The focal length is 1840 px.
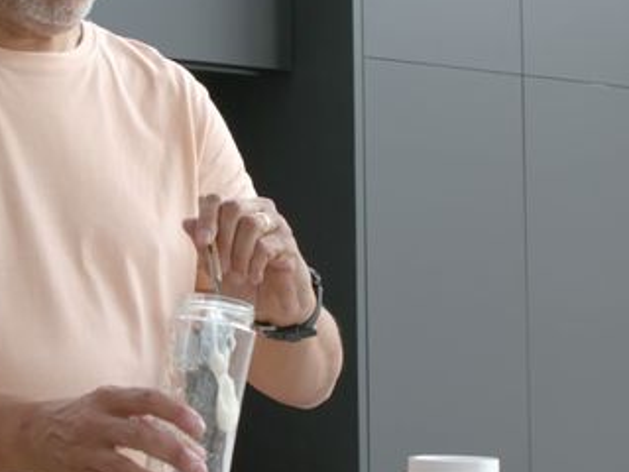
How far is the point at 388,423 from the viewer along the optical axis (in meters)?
3.66

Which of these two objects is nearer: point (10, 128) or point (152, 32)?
point (10, 128)

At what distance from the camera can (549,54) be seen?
13.4ft

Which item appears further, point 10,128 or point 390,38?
point 390,38

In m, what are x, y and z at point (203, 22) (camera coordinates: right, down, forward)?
(-0.22, -0.43, 3.69)

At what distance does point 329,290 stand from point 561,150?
27.4 inches

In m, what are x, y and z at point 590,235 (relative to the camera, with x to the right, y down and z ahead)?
(0.61, 0.00, 4.11)

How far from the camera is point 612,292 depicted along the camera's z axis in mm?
4149

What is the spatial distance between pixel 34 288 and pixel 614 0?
2640mm

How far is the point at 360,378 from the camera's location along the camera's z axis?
3614 millimetres

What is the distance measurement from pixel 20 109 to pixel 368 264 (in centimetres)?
182

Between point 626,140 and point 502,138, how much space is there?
0.40 m

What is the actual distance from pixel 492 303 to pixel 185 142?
194 cm

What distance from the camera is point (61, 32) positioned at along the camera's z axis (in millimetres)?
1932

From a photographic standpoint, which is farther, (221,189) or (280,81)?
(280,81)

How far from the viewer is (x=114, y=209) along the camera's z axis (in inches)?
75.6

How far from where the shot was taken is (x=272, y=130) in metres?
3.89

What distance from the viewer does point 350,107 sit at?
368 centimetres

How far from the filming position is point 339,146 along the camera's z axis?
3.71 metres

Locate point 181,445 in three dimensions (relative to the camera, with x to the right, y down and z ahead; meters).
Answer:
(-0.09, 0.15, 1.31)

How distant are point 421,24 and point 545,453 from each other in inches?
37.3
